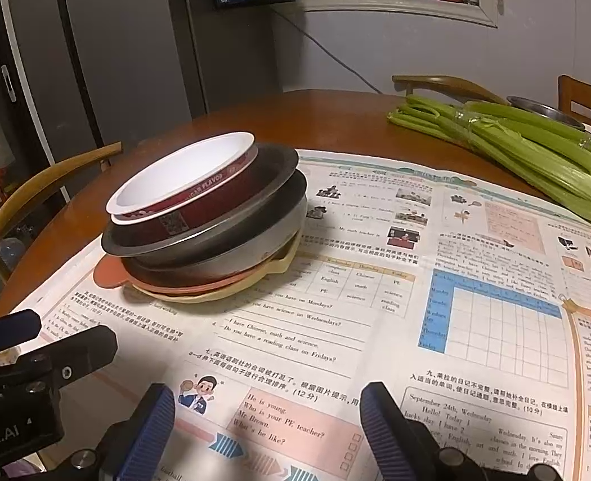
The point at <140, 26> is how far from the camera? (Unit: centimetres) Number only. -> 82
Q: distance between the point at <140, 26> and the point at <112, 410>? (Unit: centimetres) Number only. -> 106
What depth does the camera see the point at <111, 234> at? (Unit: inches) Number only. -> 8
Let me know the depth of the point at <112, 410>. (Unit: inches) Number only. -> 6
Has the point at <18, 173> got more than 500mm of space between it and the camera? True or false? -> True.
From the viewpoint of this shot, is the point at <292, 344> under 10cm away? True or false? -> False.
